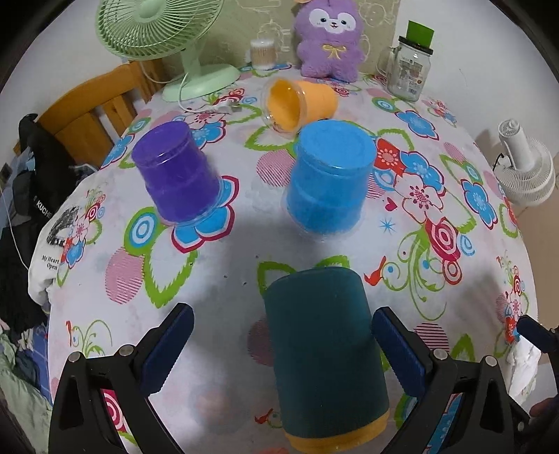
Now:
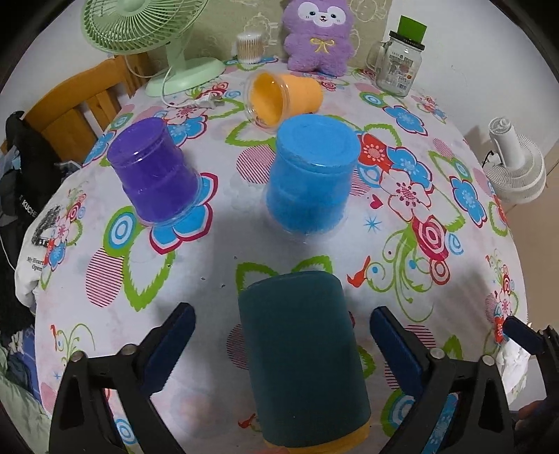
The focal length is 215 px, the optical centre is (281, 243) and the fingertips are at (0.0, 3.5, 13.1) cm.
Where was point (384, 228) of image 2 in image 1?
[398, 229]
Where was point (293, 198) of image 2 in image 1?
[312, 199]
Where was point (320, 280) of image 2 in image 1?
[341, 275]
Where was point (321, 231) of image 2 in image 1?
[339, 232]
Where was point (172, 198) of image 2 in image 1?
[194, 199]
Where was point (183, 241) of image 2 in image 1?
[206, 241]
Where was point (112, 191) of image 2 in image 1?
[132, 192]
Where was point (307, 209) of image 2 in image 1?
[326, 211]
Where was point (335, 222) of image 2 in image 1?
[352, 223]
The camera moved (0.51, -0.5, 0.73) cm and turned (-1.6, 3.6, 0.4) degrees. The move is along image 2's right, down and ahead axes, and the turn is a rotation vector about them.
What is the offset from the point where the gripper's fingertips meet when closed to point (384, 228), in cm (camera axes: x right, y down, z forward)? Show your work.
In image 1: (398, 229)
Lens distortion: too large to triangulate
Depth ≈ 18.5 cm
Right of the camera ≈ 9.6 cm
Down from the camera ≈ -1.5 cm
Offset = (right, down, depth) - fingertips = (9.6, -1.5, 18.5) - (0.0, 3.5, 13.1) = (9.6, -5.0, 5.4) cm
Would closing now pinch that exact spot? no
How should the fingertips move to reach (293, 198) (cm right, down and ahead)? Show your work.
In image 1: (312, 199)
Lens distortion: small
Corrected for the turn = (312, 199) rotated by (1.6, -3.6, -0.4) degrees = (298, 193)
Disparity in x = 298 - 293 = 5 px, too small to triangulate
Depth ≈ 13.8 cm
Right of the camera = (x - centre x) · depth / focal length = (293 - 281) · 13.8 / 215 = 0.8 cm
Down from the camera = (y - centre y) · depth / focal length = (198 - 243) · 13.8 / 215 = -2.9 cm
Offset = (right, down, depth) - fingertips = (0.8, -2.9, 13.8) - (0.0, 3.5, 13.1) = (0.8, -6.4, 0.7) cm
Would closing now pinch that exact spot? no
